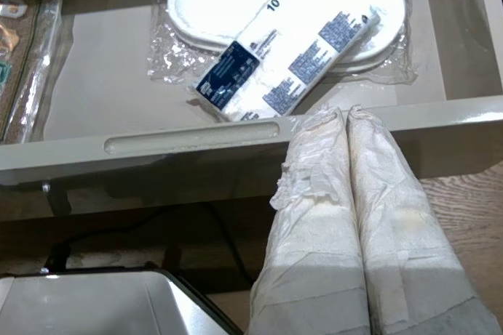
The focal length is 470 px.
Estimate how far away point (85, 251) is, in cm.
85.4
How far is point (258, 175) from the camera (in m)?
0.375
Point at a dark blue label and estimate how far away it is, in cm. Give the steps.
Pixel: (235, 65)
Opposite edges: (208, 99), (247, 51)
Apparent size = √((247 − 208)² + (99 − 51)²) = 62 px
True size ≈ 6.4 cm
Depth = focal length × true size / apparent size = 470 × 6.4 / 62 = 48.5 cm
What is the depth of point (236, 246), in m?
0.850
